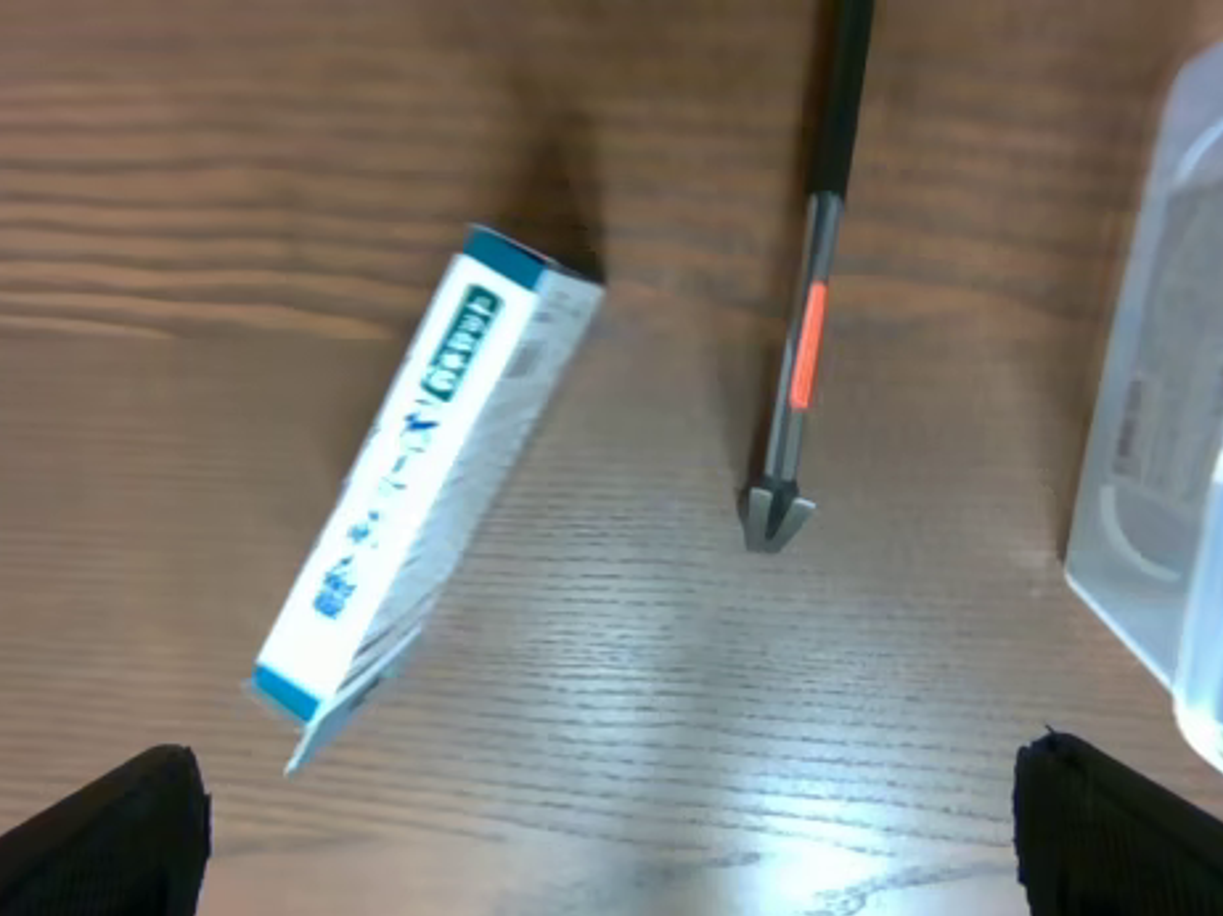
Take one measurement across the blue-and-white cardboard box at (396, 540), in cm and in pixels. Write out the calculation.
True span: about 13.4 cm
Opposite edges: (302, 729), (539, 255)
Span in pixels = sqrt((539 - 302)^2 + (729 - 255)^2) = 530 px
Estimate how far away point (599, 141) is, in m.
0.261
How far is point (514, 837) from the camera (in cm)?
31.1
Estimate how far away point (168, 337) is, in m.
0.283
